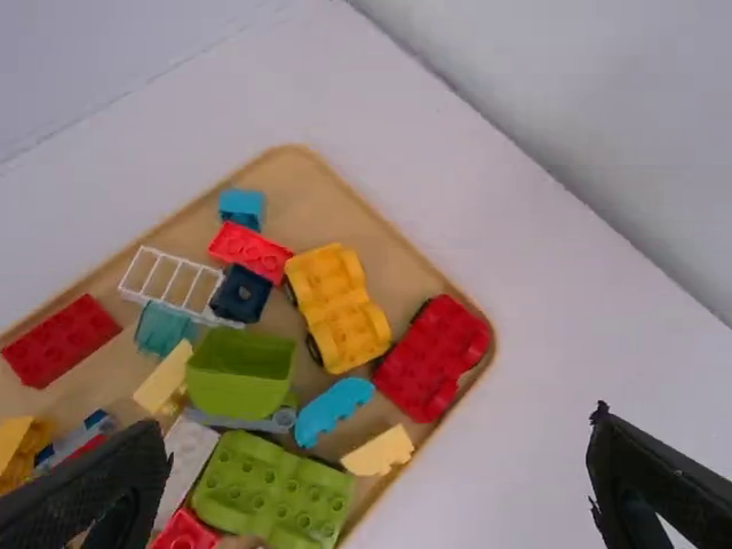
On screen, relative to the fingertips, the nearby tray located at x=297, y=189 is higher.
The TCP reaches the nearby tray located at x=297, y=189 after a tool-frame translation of 7.0 cm to the left, 3.0 cm down and 32.1 cm forward.
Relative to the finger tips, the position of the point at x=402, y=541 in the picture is lower.
